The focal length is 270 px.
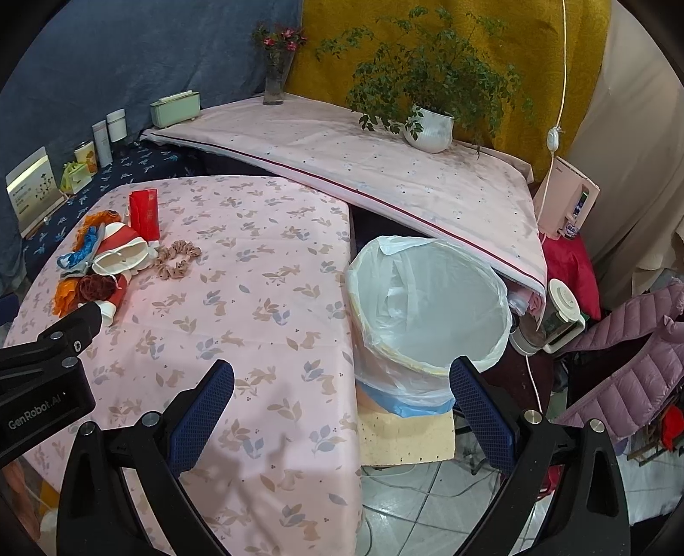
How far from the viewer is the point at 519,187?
69.9cm

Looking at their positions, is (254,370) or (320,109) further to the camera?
(320,109)

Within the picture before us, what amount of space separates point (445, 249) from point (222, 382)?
413 millimetres

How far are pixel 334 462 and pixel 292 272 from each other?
24.9cm

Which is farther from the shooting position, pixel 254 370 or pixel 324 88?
pixel 324 88

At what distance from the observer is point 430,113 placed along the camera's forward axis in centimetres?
64.2

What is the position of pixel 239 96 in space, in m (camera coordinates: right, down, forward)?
(-0.516, -0.925, 1.043)

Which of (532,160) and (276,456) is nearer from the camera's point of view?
(276,456)

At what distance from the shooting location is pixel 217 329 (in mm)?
289

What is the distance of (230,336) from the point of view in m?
0.285

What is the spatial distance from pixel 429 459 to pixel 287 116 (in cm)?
111.2

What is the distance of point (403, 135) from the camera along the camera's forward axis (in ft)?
2.707

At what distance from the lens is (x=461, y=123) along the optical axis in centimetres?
55.7

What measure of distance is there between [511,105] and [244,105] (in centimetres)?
110.6

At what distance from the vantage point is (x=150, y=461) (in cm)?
4.4

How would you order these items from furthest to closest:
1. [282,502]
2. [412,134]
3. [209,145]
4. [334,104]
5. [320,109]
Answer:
[334,104] → [320,109] → [412,134] → [209,145] → [282,502]

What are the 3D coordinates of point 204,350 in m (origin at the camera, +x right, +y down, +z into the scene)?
(-0.158, 0.082, 0.267)

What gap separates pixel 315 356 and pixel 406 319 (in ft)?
1.007

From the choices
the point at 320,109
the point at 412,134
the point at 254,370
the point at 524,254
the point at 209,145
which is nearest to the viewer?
the point at 254,370

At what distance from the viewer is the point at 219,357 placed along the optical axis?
0.869 feet

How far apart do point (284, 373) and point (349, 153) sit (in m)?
0.552

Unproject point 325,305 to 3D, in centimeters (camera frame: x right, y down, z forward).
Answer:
(-2.1, 3.4, 33.1)

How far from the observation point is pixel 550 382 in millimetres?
576
